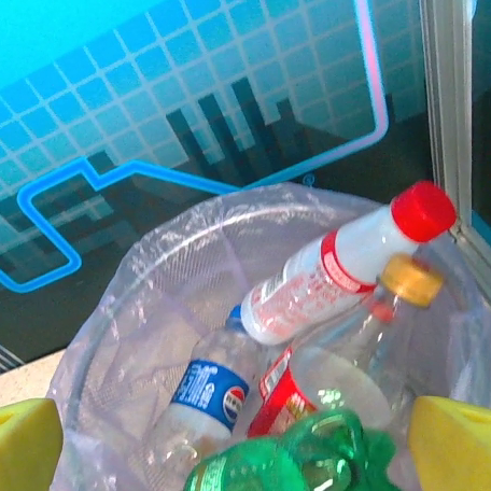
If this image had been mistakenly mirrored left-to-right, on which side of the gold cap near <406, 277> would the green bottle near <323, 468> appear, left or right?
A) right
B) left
A
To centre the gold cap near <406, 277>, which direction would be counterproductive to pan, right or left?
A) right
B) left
B
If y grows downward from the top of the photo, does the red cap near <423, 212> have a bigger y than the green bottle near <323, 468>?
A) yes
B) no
B
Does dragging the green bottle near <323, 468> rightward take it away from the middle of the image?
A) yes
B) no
A
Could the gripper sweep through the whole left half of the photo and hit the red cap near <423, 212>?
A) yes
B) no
B
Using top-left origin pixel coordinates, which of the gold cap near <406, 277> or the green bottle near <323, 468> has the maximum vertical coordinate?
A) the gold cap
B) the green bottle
B
